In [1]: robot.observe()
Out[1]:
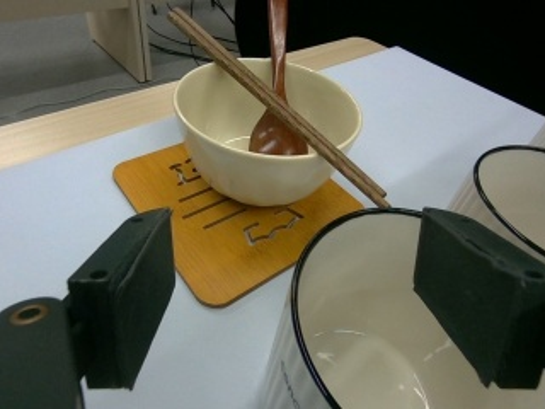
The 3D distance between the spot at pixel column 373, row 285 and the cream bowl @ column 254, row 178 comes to 9 centimeters.
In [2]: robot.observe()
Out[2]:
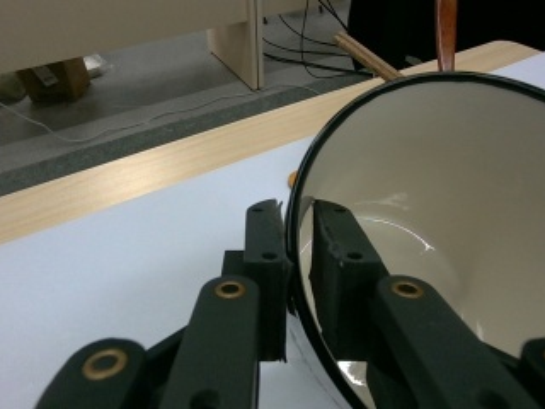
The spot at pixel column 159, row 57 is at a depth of 207 centimeters.
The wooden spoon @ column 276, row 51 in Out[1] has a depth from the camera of 27 centimeters.
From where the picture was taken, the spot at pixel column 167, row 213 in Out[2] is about 29 centimeters away.
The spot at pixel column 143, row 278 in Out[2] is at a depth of 25 centimeters.
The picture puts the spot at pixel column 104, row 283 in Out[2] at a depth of 24 centimeters.
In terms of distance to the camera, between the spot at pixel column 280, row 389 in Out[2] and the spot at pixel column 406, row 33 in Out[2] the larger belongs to the spot at pixel column 406, row 33 in Out[2].
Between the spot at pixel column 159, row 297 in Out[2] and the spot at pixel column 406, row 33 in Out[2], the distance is 143 centimeters.
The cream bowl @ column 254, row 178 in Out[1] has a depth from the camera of 21 centimeters.
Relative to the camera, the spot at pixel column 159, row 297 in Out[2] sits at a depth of 24 centimeters.
